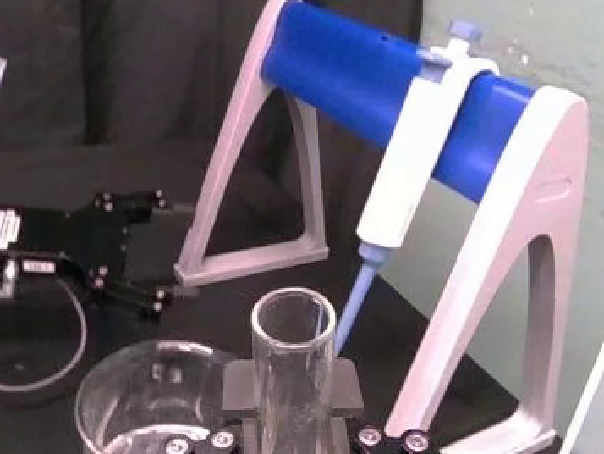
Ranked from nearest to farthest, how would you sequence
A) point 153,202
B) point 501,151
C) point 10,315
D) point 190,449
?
point 190,449 < point 501,151 < point 153,202 < point 10,315

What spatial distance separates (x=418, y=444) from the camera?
0.145m

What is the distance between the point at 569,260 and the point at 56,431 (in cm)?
35.4

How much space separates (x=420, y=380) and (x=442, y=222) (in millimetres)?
653

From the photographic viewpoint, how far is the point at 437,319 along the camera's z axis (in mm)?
395

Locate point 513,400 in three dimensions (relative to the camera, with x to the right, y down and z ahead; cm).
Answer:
(16.8, 13.8, 56.6)

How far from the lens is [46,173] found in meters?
0.803

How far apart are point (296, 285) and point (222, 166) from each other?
15.2 cm

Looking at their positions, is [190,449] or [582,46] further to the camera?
[582,46]

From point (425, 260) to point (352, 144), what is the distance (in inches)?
8.58

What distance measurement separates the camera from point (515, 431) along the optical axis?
507 mm

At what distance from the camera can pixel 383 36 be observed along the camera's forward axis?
0.457 meters

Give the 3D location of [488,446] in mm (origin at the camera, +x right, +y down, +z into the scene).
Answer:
(128, 152, 494)

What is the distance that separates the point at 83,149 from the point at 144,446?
57.7 cm

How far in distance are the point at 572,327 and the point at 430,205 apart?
0.275 m

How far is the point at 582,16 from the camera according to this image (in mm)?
773

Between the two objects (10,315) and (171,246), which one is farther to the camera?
(171,246)

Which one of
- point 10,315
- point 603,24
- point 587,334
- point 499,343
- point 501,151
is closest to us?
point 501,151

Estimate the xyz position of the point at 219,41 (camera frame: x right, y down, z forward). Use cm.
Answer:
(-11.6, -25.9, 90.6)

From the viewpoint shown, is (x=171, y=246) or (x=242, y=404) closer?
(x=242, y=404)

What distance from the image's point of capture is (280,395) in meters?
0.137

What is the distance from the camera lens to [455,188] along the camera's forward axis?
1.313ft

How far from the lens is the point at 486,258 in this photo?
0.367 metres
